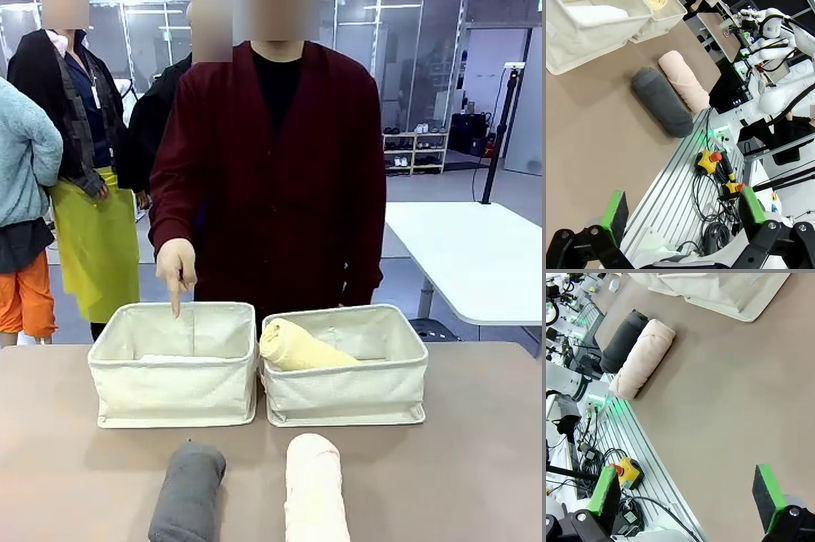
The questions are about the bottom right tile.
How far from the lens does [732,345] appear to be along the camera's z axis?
44.7 centimetres

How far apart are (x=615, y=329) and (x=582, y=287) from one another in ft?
9.590

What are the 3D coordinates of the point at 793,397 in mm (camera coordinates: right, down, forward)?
(164, -15, 325)

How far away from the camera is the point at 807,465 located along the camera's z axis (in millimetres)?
280

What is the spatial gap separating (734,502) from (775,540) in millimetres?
284

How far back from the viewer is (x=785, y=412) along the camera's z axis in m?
0.328

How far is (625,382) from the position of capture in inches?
23.08

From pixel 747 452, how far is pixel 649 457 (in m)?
0.451

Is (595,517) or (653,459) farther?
(653,459)

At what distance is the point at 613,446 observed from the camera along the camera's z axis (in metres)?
0.923

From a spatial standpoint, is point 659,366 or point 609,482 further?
point 659,366

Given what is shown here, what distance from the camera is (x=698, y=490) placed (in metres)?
0.393

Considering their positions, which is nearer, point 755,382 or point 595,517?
point 595,517

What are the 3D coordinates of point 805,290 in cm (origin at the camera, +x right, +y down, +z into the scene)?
(22.0, -21.2, 35.8)

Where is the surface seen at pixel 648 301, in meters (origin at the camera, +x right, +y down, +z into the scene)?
(-0.114, -0.373, 0.802)

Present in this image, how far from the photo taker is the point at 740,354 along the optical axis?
0.426m

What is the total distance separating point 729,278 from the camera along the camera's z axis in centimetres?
35.1

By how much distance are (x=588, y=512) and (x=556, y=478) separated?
4.303 feet

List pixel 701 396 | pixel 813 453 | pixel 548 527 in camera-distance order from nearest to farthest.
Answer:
pixel 548 527, pixel 813 453, pixel 701 396

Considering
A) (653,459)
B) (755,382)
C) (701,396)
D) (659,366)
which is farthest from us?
(653,459)

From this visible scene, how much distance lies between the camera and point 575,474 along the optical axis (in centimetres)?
78.5

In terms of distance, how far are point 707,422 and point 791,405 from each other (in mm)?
157

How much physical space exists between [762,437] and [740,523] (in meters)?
0.131
